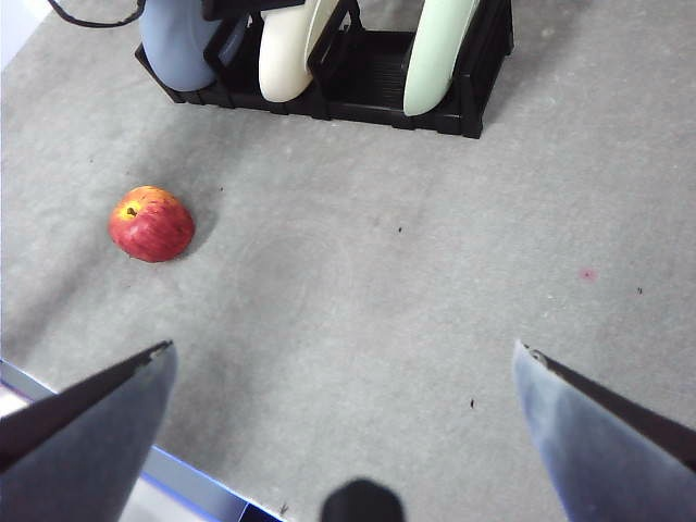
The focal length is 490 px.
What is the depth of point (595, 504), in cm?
8.3
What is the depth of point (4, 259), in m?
0.60
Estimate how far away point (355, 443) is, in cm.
37.7
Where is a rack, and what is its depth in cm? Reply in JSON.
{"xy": [370, 71], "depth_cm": 54.0}
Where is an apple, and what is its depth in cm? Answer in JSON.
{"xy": [149, 223], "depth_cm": 46.5}
